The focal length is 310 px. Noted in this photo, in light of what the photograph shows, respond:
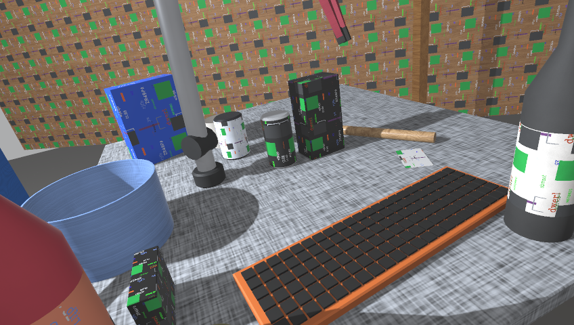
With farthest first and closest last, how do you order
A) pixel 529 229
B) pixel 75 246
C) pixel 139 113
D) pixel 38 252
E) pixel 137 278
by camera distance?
pixel 139 113
pixel 75 246
pixel 529 229
pixel 137 278
pixel 38 252

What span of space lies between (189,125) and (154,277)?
1.162ft

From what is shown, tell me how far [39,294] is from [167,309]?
0.17 metres

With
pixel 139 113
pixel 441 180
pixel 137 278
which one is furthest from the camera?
pixel 139 113

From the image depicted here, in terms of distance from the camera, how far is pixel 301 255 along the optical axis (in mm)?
427

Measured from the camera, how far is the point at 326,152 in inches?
29.26

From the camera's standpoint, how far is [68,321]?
9.30 inches

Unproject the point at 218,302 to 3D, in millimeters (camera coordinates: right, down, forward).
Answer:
(-88, 179, 398)

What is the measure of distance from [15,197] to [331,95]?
105.5 centimetres

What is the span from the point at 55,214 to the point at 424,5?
6.947 ft

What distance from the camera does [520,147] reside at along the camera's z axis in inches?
15.28

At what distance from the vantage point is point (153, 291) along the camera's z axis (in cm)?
33.6

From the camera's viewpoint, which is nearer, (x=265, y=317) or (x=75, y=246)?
(x=265, y=317)

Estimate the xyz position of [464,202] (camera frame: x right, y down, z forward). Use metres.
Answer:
(0.270, 0.061, 0.475)

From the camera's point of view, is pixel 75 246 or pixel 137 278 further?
pixel 75 246

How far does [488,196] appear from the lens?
47.9 cm

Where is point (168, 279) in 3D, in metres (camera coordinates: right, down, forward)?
(-0.156, 0.155, 0.412)

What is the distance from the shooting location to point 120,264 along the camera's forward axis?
1.548ft

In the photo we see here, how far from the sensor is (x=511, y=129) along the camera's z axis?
71.3cm

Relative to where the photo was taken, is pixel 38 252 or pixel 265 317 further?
pixel 265 317

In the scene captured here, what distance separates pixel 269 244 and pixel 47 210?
385mm

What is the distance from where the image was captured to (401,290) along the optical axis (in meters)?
0.37

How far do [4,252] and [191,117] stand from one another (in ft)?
1.48
